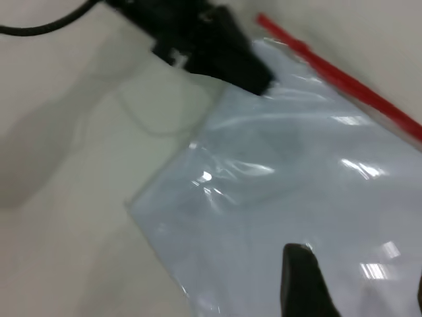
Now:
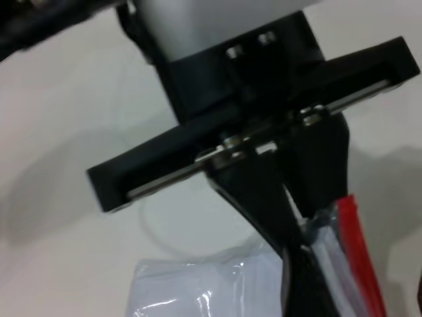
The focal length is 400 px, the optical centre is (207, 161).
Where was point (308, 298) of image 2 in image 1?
on the gripper
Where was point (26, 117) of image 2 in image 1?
out of view
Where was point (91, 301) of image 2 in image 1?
[105, 237]
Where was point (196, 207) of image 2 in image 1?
[159, 148]
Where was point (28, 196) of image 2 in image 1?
[11, 190]
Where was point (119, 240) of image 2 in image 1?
[109, 191]
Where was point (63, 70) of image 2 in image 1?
out of view
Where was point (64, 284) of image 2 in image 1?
[76, 236]
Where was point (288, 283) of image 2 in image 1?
on the gripper
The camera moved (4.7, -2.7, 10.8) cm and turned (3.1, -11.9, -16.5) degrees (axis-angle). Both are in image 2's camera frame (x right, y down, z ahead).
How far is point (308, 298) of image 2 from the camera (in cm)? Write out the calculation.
In image 1: it moves with the camera, so can't triangulate
Depth: about 9.3 cm
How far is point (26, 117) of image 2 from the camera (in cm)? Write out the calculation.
In image 1: out of view, so can't triangulate
Depth: about 49.2 cm
